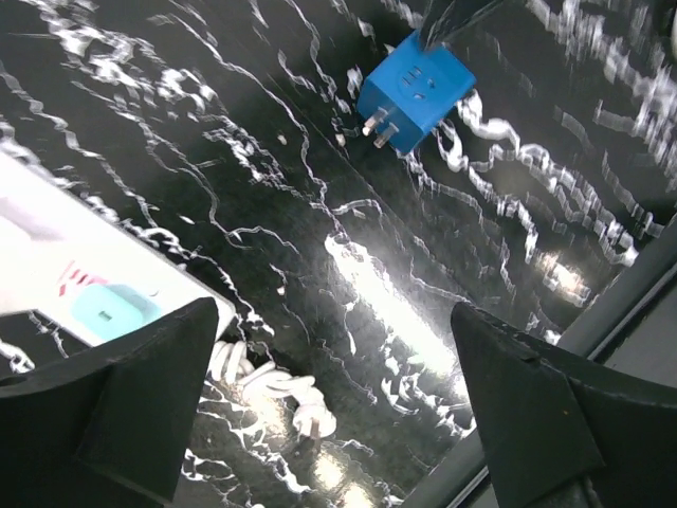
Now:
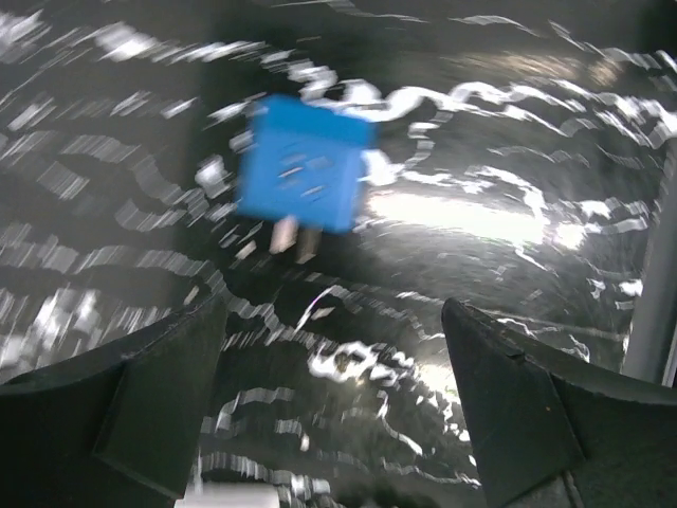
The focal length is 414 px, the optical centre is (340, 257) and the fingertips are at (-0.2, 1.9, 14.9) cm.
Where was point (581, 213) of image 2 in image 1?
[551, 269]
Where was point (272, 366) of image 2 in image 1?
[298, 223]
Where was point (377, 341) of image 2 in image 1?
[377, 256]
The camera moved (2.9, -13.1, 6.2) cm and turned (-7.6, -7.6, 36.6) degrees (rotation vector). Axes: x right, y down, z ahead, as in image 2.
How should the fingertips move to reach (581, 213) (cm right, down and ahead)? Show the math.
Match in image 1: (551, 269)
Lens distortion: small
With the camera's turn undone = (551, 269) rotated by (7.6, 7.6, -36.6) degrees = (572, 56)
Disparity in y = 56 - 213 = -157 px
Pixels from centre = 56 - 257 = -201 px
Depth = (focal length * move down - pixels from centre * move ahead) / disparity = (414 * (-13.1) - (-201) * 6.2) / (-157) = (-5423.4 - (-1246.2)) / (-157) = -4177.2 / (-157) = 26.6 cm
Right of the camera ≈ 15.7 cm
Down from the camera ≈ -2.9 cm
From the fingertips = (right, down, depth) - fingertips = (15.7, -2.9, 26.6) - (-0.2, 1.9, 14.9) = (15.9, -4.8, 11.7) cm
Would closing now pinch that exact spot? no
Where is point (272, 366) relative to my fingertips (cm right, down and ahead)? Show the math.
Match in image 1: (298, 223)
Lens distortion: small
With the camera's turn undone = (298, 223) rotated by (7.6, 7.6, -36.6) degrees = (320, 186)
Disparity in y = 186 - 366 = -180 px
Pixels from centre = 186 - 257 = -71 px
Depth = (focal length * move down - pixels from centre * move ahead) / disparity = (414 * (-13.1) - (-71) * 6.2) / (-180) = (-5423.4 - (-440.2)) / (-180) = -4983.2 / (-180) = 27.7 cm
Right of the camera = (x - centre x) * depth / focal length = (272 - 340) * 27.7 / 414 = -4.5 cm
Down from the camera = (y - centre y) * depth / focal length = (366 - 257) * 27.7 / 414 = 7.3 cm
From the fingertips = (right, down, depth) - fingertips = (-4.5, 7.3, 27.7) - (-0.2, 1.9, 14.9) = (-4.3, 5.4, 12.8) cm
Would closing now pinch that exact spot? no
